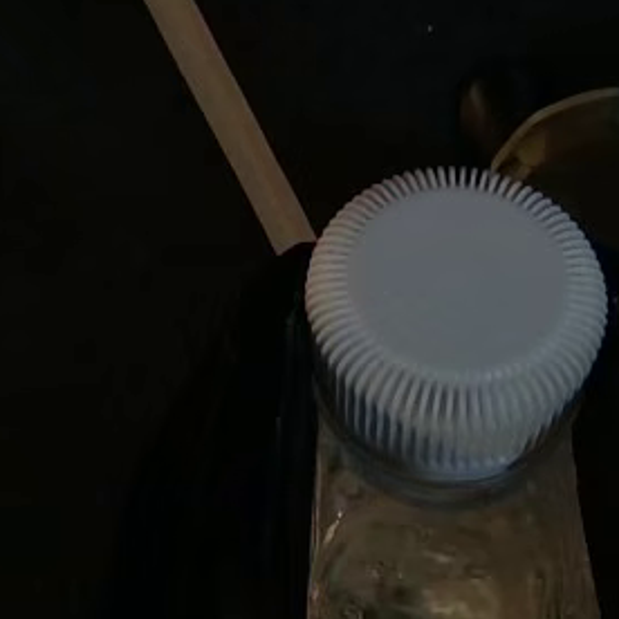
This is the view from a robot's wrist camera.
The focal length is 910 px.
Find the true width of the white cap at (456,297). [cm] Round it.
Just about 3 cm.
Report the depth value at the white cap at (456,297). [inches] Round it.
Depth: 3 in.
